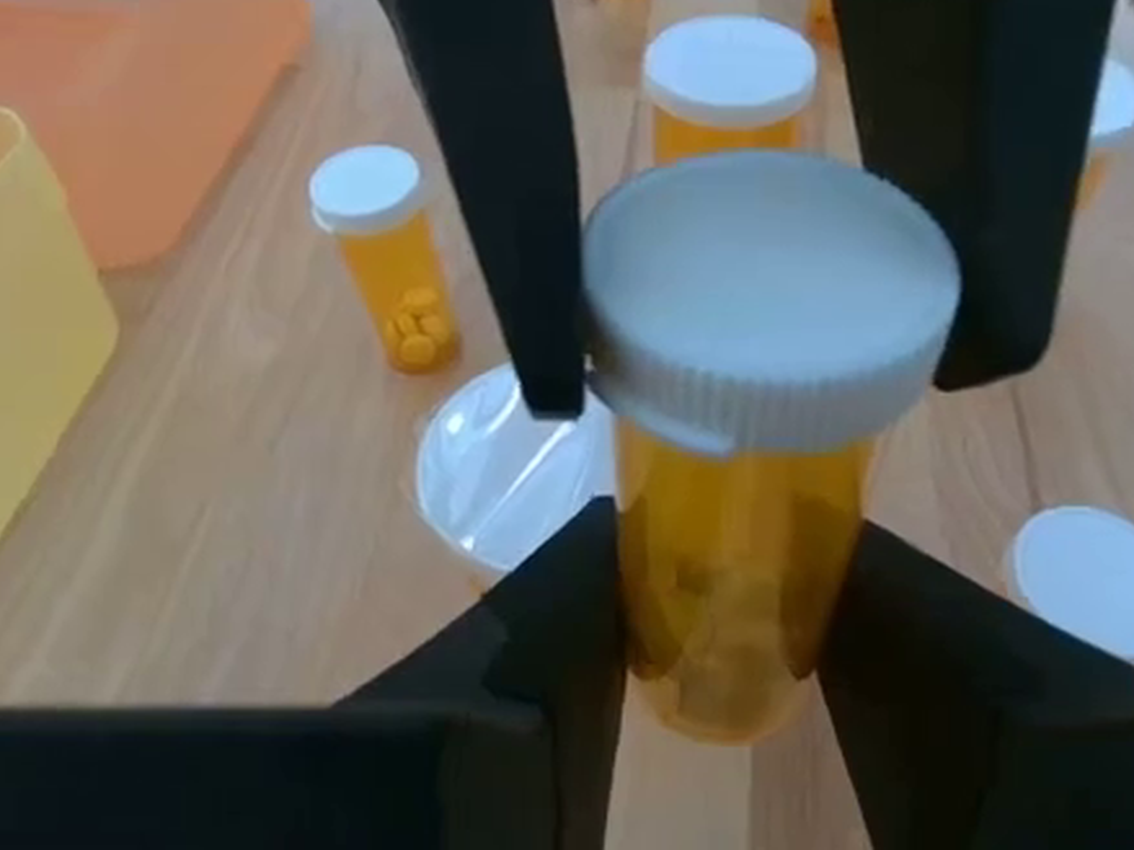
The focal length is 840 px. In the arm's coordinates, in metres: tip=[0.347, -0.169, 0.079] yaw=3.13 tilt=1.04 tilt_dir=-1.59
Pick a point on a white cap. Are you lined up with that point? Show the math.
White cap: at (771, 308)
Going straight down, the gripper lands at: (719, 538)
Offset right in the image ≈ -0.003 m
Offset up in the image ≈ -0.017 m, ignoring height (the point only appears above the landing spot because of the viewpoint)
Image right, in the arm's axes = (cos(yaw), sin(yaw)) = (cos(3.13), sin(3.13)) = (-1.000, 0.012)
Image up, in the arm's axes = (-sin(yaw), cos(yaw)) = (-0.012, -1.000)
Move = offset right * image right + offset up * image up = -0.003 * (-1.000, 0.012) + (-0.017) * (-0.012, -1.000) = (0.003, 0.017) m
New position = tip + move = (0.347, -0.169) + (0.003, 0.017) = (0.350, -0.152) m
Length of the move = sqrt(0.003^2 + 0.017^2) = 0.017 m
Lined up (within 0.02 m)? 0.017 < 0.02, so yes
